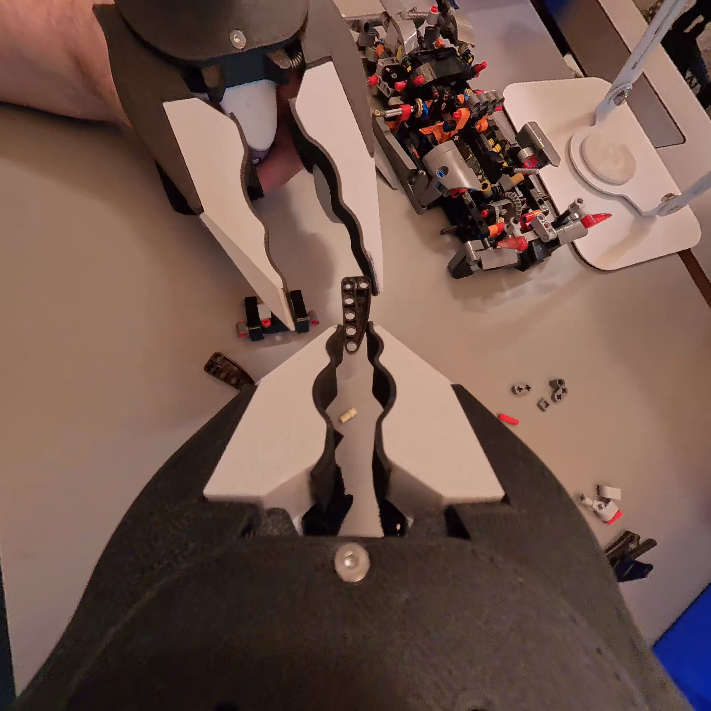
Which one is farther, camera-wise: pixel column 332, row 343 or pixel column 660, row 294? Answer in JSON.
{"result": "pixel column 660, row 294"}

From the viewpoint of this shot, is pixel column 214, row 534 under 5 in away? Answer in JSON.
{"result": true}

How far does pixel column 612, row 442 lie from the point of view of this shot, in inches? Answer in JSON.
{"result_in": 9.5}

